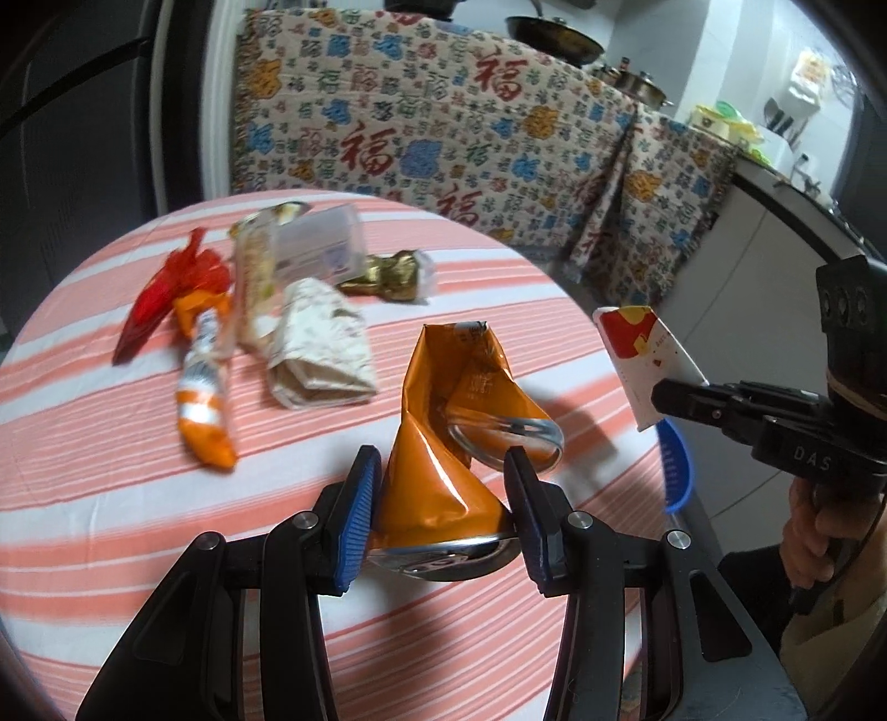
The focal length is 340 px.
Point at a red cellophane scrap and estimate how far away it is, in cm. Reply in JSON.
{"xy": [166, 288], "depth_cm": 15.3}
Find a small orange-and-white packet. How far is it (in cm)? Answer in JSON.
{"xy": [202, 400], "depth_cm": 14.2}
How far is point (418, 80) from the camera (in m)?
0.51
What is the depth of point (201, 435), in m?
0.14
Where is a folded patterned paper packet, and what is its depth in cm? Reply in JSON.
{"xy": [319, 355], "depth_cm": 18.3}
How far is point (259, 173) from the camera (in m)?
0.57
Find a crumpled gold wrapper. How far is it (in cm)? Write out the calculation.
Pixel: (388, 274)
Endpoints: (386, 301), (387, 255)
Span in the image = sqrt((387 - 386)^2 + (301 - 255)^2) = 46 px
Actual span ≈ 4.1 cm
Depth = focal length * actual span / span in the image = 340 * 4.1 / 46 = 30.3 cm
